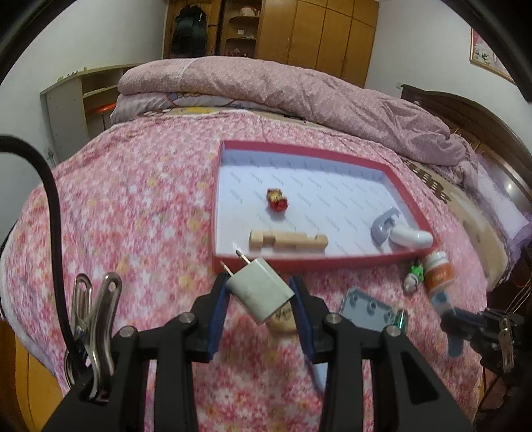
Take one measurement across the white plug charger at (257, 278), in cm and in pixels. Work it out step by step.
Real size ~ 2.4 cm
Endpoints: (236, 297), (271, 267)
Apparent size = sqrt((271 - 236)**2 + (297 - 267)**2) = 46 px
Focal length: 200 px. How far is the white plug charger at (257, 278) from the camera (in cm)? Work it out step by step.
Distance = focal length * real size / apparent size = 200 * 2.4 / 46 = 10.4 cm
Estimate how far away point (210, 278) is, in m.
0.165
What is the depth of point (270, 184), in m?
0.247
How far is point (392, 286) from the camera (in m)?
0.183
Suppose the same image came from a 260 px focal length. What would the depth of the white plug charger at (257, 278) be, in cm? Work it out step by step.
Distance = focal length * real size / apparent size = 260 * 2.4 / 46 = 13.6 cm
